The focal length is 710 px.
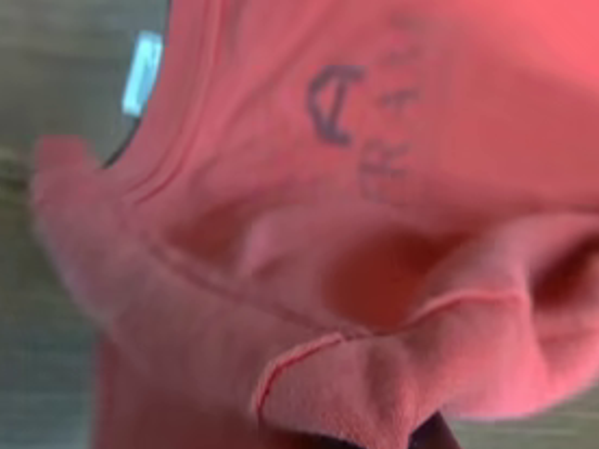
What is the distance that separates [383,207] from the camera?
31.6 centimetres

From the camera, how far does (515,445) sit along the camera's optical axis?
13.82 inches

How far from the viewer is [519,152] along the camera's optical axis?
1.104 feet

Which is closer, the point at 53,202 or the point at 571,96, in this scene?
the point at 53,202

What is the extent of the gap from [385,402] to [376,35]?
258 millimetres

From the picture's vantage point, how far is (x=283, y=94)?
1.022 feet

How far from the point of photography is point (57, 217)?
11.34 inches

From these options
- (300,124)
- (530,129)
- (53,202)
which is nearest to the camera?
(53,202)

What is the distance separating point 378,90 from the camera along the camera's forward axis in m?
0.32

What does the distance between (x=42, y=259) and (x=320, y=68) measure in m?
0.14

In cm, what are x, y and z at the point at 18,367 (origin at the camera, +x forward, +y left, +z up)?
(30.4, 11.1, -5.7)

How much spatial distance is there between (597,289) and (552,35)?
12.8 cm

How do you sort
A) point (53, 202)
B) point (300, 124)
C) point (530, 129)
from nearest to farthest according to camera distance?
1. point (53, 202)
2. point (300, 124)
3. point (530, 129)

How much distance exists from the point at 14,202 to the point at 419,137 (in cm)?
17.5

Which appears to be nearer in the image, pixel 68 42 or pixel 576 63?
pixel 68 42

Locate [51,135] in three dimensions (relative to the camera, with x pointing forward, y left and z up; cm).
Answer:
(29.8, 9.9, 3.6)

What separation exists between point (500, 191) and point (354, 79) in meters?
0.09

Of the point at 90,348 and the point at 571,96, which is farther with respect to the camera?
the point at 571,96

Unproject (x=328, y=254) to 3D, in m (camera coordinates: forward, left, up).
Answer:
(0.301, -0.013, -0.013)

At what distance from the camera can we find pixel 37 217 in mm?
298

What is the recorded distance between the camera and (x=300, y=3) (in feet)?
1.02

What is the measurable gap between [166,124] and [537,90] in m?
0.18

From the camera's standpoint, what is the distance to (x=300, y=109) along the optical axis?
1.027 ft
